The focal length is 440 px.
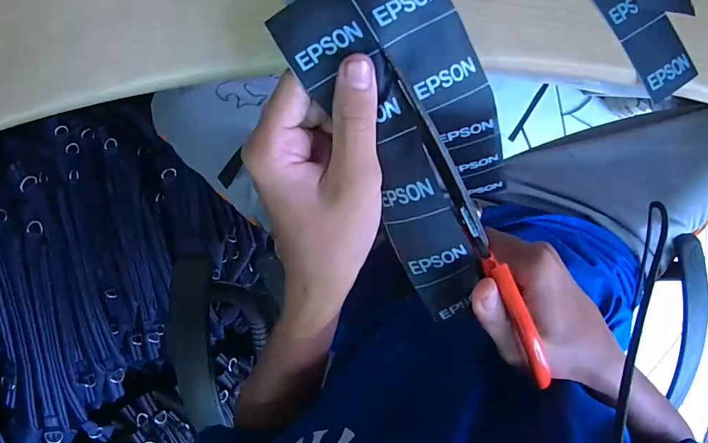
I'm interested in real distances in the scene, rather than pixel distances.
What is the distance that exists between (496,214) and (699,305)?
279 millimetres

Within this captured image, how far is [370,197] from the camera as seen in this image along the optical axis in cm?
20.1

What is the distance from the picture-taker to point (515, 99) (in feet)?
2.858

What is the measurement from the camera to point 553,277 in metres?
0.232

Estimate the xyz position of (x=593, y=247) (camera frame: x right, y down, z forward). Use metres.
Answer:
(0.251, 0.021, 0.410)

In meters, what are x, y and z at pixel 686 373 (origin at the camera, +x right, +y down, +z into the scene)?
(0.406, 0.167, 0.392)

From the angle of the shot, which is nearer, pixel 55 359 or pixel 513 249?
pixel 513 249

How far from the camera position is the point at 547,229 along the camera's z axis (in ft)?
1.361

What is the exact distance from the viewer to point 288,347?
0.254 metres

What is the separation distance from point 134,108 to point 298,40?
0.623 m

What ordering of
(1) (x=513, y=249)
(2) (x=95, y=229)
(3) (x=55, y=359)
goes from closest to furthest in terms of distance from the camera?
1. (1) (x=513, y=249)
2. (3) (x=55, y=359)
3. (2) (x=95, y=229)

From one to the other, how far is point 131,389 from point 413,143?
2.089 ft

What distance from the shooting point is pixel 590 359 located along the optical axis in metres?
0.229

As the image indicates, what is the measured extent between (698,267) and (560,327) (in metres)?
0.330

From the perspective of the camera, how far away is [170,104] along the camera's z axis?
0.489m

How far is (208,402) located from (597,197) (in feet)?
1.619

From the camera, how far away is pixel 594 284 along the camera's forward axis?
0.386 meters

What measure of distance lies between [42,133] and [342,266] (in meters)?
0.569

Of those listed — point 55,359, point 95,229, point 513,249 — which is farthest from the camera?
point 95,229

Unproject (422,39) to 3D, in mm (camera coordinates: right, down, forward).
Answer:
(31, -82, 183)

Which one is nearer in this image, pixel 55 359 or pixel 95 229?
pixel 55 359

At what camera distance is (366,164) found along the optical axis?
19.6 cm
